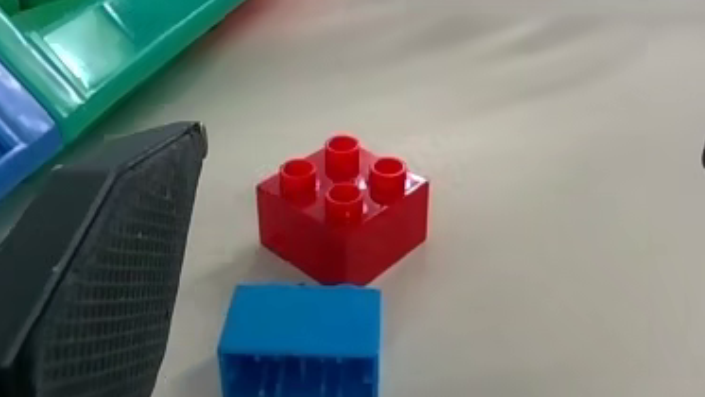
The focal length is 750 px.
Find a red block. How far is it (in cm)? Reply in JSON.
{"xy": [341, 208], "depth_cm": 17.9}
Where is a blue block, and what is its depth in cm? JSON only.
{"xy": [299, 345], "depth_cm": 14.7}
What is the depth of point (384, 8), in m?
0.355
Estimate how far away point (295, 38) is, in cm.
32.1
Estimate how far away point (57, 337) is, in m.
0.061
